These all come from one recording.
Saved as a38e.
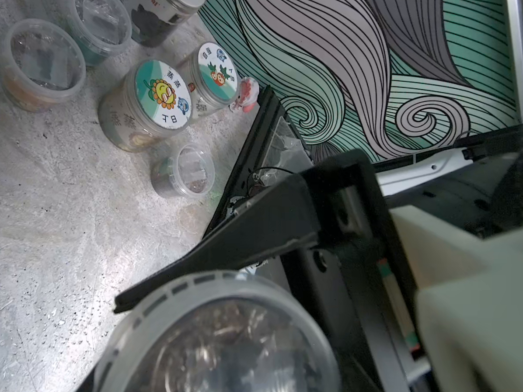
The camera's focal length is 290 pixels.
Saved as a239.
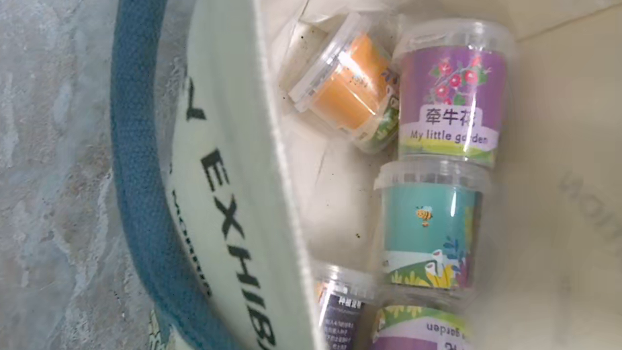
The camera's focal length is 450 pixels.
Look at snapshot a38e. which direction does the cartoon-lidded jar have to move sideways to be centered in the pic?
right
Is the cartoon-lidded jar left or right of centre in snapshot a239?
right
